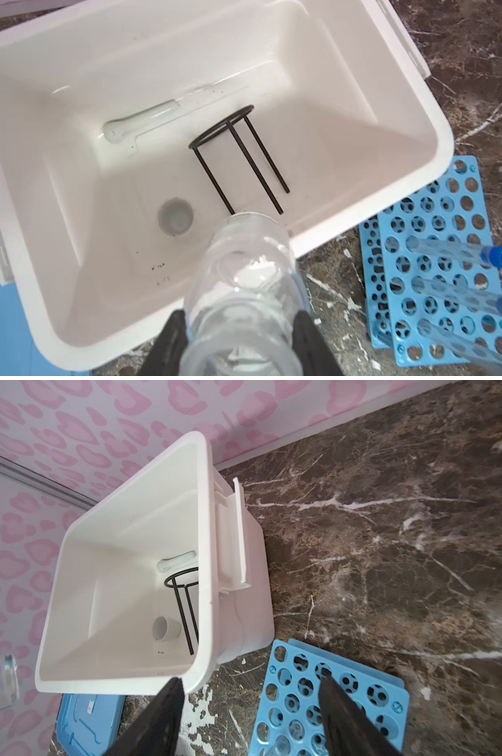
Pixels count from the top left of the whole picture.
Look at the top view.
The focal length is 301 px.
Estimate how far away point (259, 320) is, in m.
0.09
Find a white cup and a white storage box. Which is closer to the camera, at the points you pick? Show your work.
White cup: pixel (176, 215), depth ~ 33.1 cm
White storage box: pixel (395, 76), depth ~ 25.2 cm
Depths: 25.2 < 33.1
Closer to the camera: white storage box
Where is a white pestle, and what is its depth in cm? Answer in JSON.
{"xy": [141, 121], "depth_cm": 39.1}
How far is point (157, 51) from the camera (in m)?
0.31
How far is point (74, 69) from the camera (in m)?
0.28
